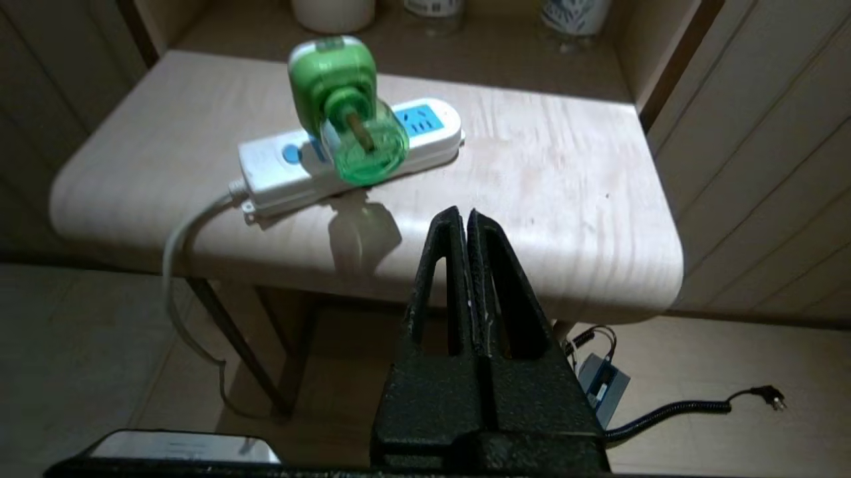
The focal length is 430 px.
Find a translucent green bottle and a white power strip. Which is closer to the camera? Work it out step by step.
Translucent green bottle: pixel (344, 115), depth ≈ 25.3 cm
White power strip: pixel (290, 176), depth ≈ 29.9 cm
Comparison: 25.3 < 29.9
Answer: translucent green bottle
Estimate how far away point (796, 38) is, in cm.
54.9
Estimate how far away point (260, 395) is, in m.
0.991
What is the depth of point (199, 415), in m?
0.963
